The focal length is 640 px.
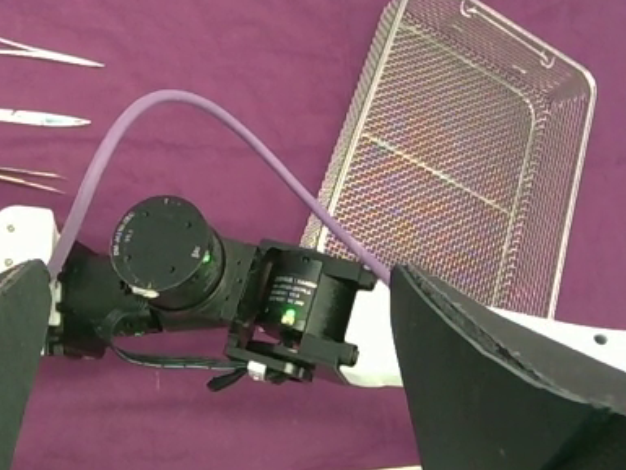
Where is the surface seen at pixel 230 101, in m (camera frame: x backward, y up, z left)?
(-0.610, 0.129, 0.081)

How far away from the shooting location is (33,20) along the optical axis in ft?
1.778

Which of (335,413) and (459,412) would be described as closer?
(459,412)

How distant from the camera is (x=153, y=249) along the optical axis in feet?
1.121

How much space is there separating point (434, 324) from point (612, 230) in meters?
0.750

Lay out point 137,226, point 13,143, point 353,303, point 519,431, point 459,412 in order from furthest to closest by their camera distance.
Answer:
point 13,143, point 353,303, point 137,226, point 459,412, point 519,431

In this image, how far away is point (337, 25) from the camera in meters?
0.683

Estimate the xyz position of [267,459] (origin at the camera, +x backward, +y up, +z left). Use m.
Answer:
(-0.560, -0.193, 0.040)

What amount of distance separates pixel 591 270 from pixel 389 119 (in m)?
0.297

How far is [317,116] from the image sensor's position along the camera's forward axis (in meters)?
0.649

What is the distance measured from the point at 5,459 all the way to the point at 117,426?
0.421 metres

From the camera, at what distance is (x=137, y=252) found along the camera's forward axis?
0.342 m

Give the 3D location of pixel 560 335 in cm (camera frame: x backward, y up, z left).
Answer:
(-35.4, -5.3, -12.9)

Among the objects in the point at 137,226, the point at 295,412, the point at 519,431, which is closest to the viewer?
the point at 519,431

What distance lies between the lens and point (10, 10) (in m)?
0.535

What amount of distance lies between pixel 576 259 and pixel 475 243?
0.141 meters

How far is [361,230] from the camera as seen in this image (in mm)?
642

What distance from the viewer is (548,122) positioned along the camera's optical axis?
765mm

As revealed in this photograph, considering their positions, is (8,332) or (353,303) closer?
(8,332)

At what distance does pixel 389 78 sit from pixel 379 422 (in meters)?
0.352

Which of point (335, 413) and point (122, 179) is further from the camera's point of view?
point (335, 413)

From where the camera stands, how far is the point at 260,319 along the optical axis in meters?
0.398

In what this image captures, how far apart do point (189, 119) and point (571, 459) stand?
0.552 metres
